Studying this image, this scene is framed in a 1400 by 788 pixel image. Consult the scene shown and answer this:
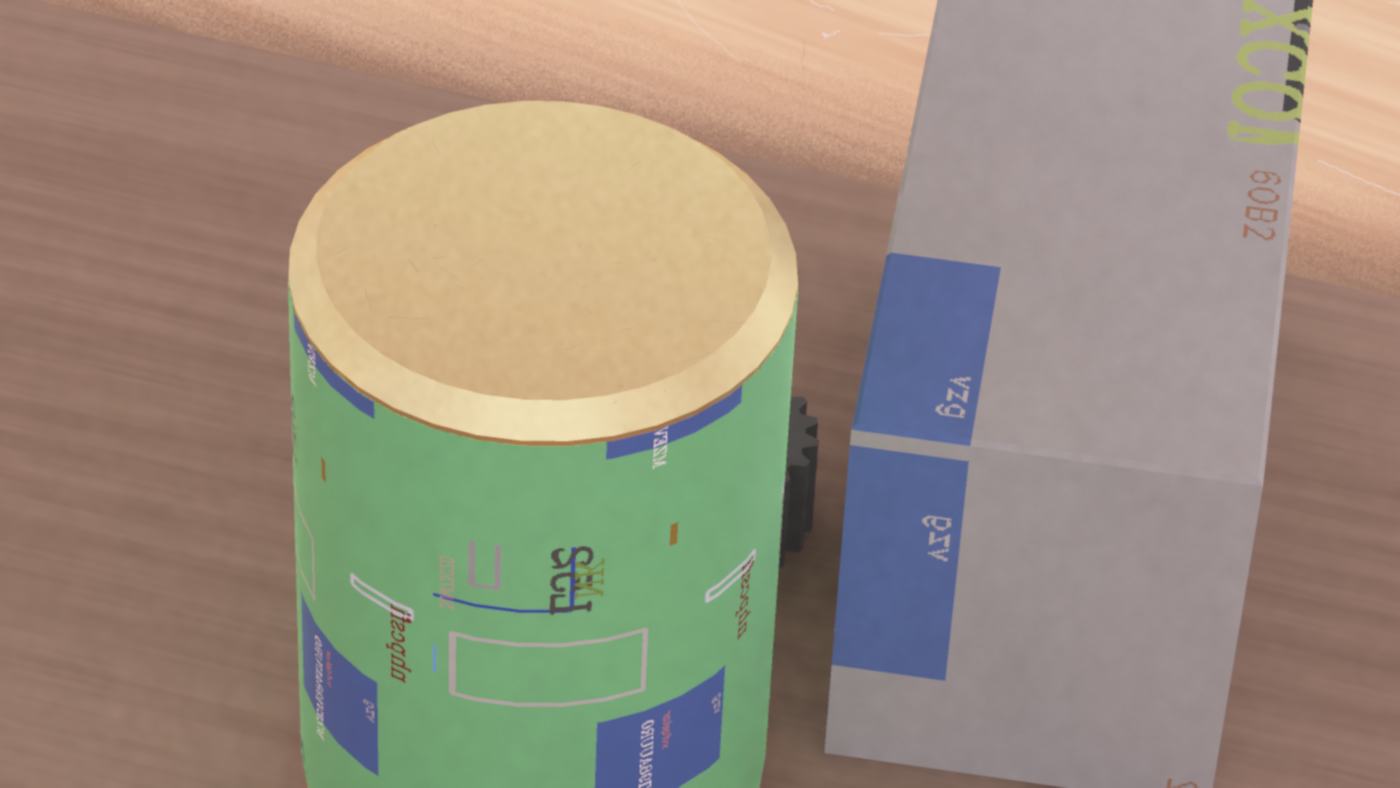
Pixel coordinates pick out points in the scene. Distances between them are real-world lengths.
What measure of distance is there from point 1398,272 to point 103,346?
23.7cm

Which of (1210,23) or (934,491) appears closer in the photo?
(934,491)

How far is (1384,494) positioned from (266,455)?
0.19 meters

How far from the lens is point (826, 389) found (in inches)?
32.47

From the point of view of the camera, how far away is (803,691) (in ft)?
2.53

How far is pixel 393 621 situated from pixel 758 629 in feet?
0.19

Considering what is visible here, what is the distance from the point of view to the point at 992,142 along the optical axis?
2.497 ft

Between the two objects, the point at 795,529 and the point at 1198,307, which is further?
the point at 795,529

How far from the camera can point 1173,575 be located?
0.72m

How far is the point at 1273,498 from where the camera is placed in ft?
2.65

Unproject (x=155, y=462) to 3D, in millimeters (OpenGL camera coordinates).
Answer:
(-93, -12, -805)

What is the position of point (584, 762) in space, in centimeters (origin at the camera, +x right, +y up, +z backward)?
(-1.7, -5.5, -70.4)

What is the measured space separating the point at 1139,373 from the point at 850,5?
21.5cm

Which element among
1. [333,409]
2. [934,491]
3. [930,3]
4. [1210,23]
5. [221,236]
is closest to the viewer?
[333,409]

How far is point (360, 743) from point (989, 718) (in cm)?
10.3

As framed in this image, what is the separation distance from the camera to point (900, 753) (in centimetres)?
75.7

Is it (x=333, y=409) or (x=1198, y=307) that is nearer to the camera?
(x=333, y=409)

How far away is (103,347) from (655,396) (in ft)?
0.63

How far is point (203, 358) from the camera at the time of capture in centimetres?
82.4

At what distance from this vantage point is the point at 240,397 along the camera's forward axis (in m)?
0.82

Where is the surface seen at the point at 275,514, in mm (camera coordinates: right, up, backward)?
(-72, -20, -797)

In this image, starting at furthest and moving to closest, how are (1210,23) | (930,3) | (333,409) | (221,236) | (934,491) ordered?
(930,3)
(221,236)
(1210,23)
(934,491)
(333,409)

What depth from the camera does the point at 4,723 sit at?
29.89 inches
